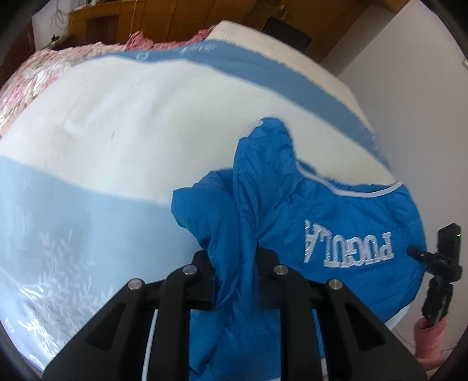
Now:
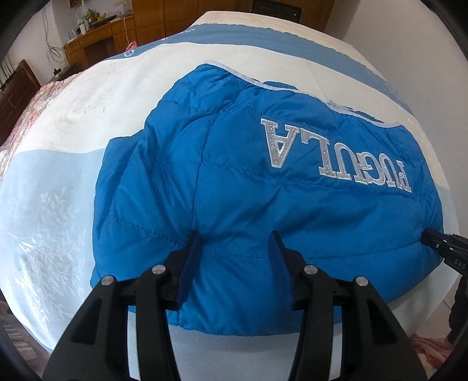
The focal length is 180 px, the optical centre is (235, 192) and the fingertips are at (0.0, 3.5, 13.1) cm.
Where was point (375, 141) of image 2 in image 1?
[366, 221]
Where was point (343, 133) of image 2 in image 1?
[341, 219]
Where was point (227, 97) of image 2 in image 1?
[284, 193]
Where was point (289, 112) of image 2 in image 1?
[316, 211]
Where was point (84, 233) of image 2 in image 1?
[110, 291]
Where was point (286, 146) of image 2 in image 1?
[312, 244]
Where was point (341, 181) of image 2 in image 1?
[332, 268]
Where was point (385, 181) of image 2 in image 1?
[364, 261]
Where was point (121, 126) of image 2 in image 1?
[140, 172]
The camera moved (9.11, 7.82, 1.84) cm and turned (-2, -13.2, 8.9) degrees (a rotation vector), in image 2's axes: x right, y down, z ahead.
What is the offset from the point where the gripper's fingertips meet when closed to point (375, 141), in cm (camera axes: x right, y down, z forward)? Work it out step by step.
Same point in image 1: (366, 221)
Lens distortion: large, but it mostly cancels out here
Without the rotation = (366, 221) rotated by (2, 13.2, -8.9) degrees = (447, 192)
Shift in x = 447 - 375 = 72 px
Pixels from centre = 447 - 235 = 212 px
Depth = (focal length * move right - pixels from centre * move ahead) / shift = (180 * 9.11 - 212 * 1.84) / 72 = (1639.8 - 390.08) / 72 = 1249.72 / 72 = 17.4 cm
Right of the camera ≈ 18.1 cm
Down from the camera ≈ -6.6 cm
From the fingertips = (right, down, depth) - fingertips = (18.1, -6.6, 17.4) - (0.0, 3.5, 13.1) = (18.1, -10.1, 4.3) cm
Between the fingers? no
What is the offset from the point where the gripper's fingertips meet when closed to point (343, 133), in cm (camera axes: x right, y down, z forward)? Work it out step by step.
Same point in image 1: (341, 219)
Lens distortion: too large to triangulate
Depth by eye ≈ 18.2 cm
Right of the camera ≈ 13.1 cm
Down from the camera ≈ -7.2 cm
From the fingertips = (right, down, depth) - fingertips = (13.1, -7.2, 18.2) - (0.0, 3.5, 13.1) = (13.1, -10.7, 5.1) cm
Between the fingers? no
